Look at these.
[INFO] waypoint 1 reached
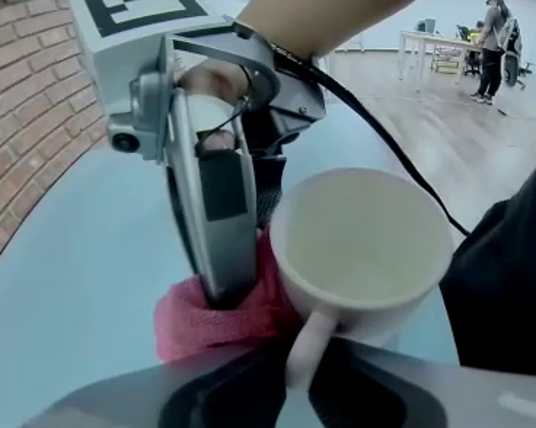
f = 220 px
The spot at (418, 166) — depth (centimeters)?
132 cm
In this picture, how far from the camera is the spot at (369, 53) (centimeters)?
402 cm
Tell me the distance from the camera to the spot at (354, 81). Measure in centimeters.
276 cm
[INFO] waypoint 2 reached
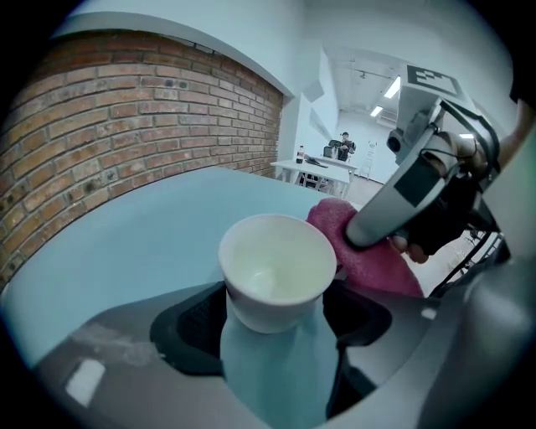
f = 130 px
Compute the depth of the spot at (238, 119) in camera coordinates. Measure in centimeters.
70 cm
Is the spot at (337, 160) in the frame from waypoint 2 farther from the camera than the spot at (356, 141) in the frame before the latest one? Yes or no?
Yes
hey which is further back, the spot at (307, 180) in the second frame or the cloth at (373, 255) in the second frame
The spot at (307, 180) in the second frame
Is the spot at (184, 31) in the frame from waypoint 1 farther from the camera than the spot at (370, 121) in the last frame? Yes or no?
No
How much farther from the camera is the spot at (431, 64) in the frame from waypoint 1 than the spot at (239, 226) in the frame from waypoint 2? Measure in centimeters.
244 cm
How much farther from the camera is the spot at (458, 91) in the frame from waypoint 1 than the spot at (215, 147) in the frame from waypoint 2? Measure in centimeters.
159 cm
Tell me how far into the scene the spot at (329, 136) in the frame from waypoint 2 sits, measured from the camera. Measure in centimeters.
317 cm
